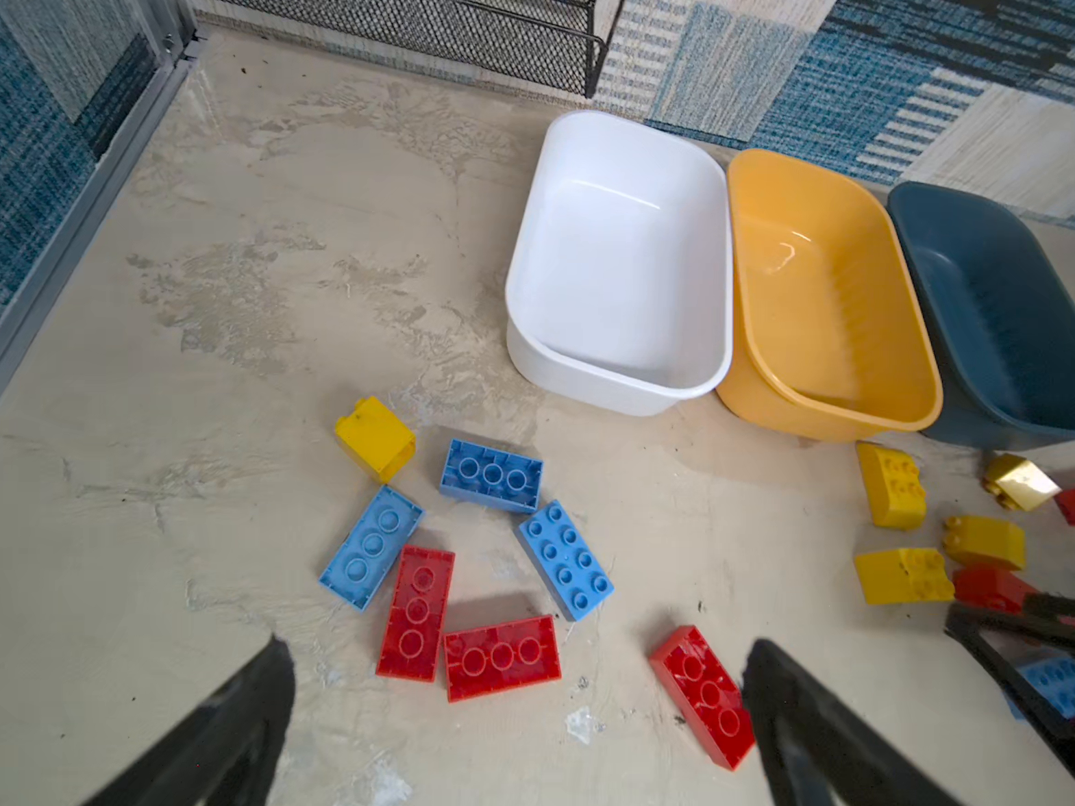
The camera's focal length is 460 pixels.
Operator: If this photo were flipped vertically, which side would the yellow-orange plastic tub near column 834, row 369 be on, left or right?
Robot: right
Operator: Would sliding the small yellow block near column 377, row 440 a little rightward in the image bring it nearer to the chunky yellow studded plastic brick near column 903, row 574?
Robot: yes
